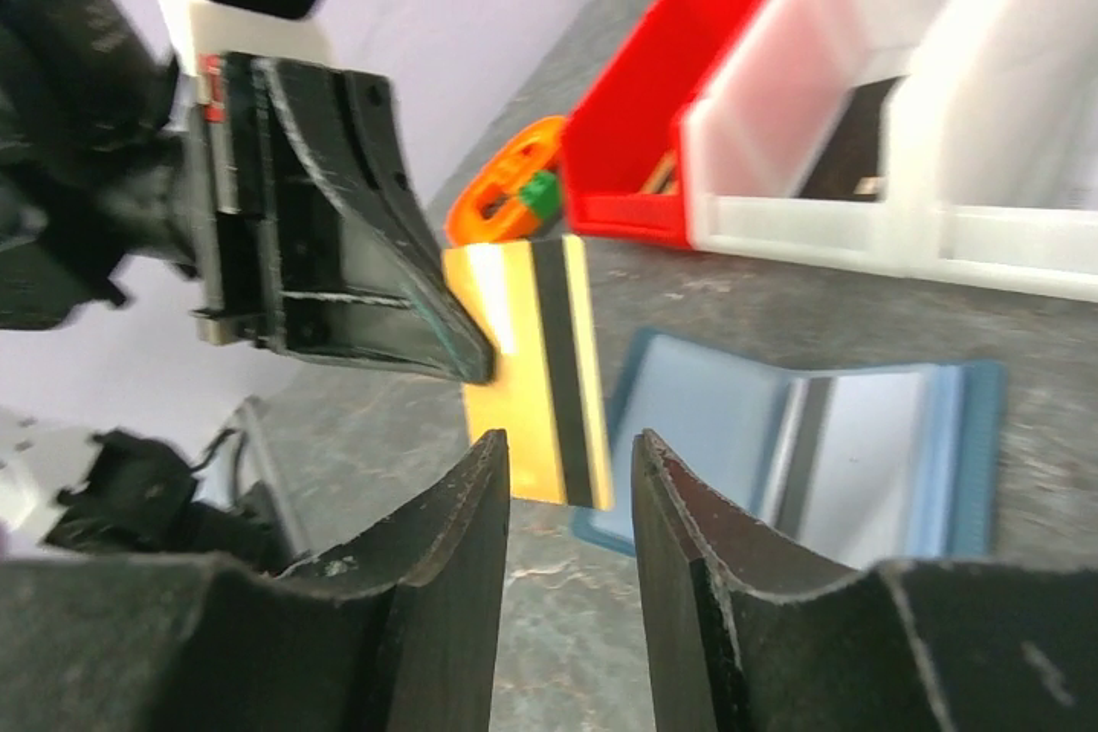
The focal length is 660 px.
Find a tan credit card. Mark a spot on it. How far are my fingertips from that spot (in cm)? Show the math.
Where the fingertips would meet: pixel (569, 441), depth ~ 15.0 cm
Tan credit card: pixel (519, 280), depth ~ 20.4 cm
Ahead = object depth - fingertip depth = 20.4 - 15.0 = 5.4 cm
Right of the fingertips ~ -1.6 cm
Down from the fingertips ~ -4.4 cm
Straight-line distance = sqrt(ahead**2 + right**2 + down**2) = sqrt(5.4**2 + (-1.6)**2 + (-4.4)**2) = 7.1 cm
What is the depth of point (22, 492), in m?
0.40
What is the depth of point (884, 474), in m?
0.24
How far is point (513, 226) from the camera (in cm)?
52.2
